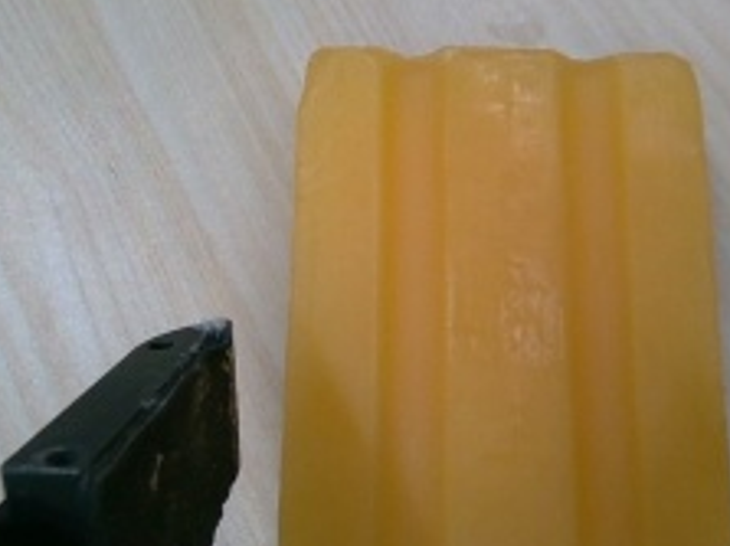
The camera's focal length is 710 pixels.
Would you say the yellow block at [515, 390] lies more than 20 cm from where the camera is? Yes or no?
No.
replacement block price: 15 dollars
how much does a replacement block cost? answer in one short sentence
a replacement block costs 15 dollars.
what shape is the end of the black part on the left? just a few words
pointed, like a wedge
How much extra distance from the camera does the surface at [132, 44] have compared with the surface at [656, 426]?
Around 6 cm.
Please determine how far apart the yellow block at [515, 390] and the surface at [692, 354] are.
Around 3 cm.
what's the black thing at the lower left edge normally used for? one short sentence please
it looks like a gripper finger, which is used for grabbing and holding things.
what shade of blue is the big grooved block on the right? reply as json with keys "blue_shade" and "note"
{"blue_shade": null, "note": "the block isn't blue, it's yellow-orange"}
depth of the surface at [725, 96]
Around 15 cm.
